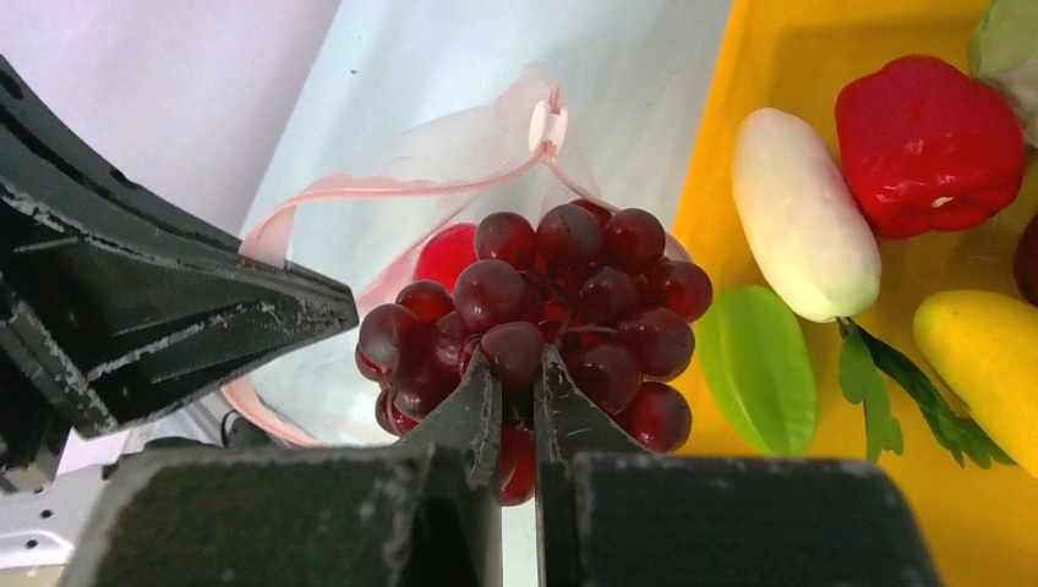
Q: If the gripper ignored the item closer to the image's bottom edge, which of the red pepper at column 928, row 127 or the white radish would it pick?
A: The red pepper
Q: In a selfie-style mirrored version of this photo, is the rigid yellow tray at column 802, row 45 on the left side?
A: Yes
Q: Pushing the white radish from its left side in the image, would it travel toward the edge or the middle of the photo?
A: The edge
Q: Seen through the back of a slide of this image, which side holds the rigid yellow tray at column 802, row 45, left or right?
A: Left
